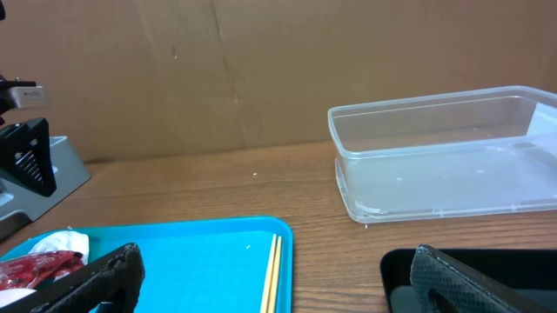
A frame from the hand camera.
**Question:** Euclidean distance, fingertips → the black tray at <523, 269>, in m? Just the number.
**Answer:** 0.275

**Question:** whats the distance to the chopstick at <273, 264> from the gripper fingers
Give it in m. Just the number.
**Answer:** 0.245

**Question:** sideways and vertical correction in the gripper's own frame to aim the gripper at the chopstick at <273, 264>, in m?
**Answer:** 0.004 left; 0.176 down

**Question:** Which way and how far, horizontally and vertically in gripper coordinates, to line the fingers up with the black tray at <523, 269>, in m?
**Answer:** 0.218 right; 0.123 down

